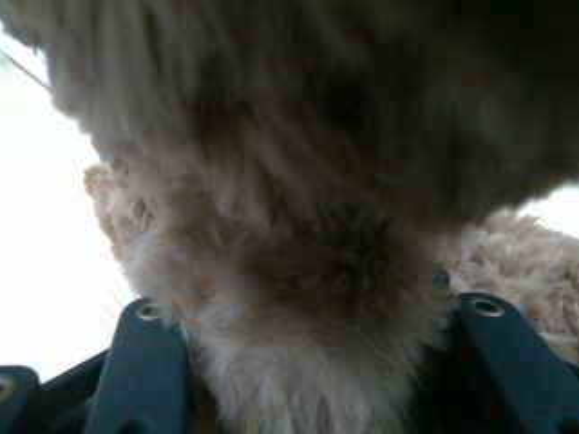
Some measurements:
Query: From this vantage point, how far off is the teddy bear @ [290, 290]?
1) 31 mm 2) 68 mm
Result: 2
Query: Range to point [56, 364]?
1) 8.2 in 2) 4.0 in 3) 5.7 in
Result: 3
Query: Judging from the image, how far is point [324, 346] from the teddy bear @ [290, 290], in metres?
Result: 0.011 m
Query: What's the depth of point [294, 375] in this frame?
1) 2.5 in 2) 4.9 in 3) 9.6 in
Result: 1
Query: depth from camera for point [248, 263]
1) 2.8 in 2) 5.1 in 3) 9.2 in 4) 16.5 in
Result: 1
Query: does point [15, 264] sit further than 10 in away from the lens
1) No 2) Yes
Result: 1
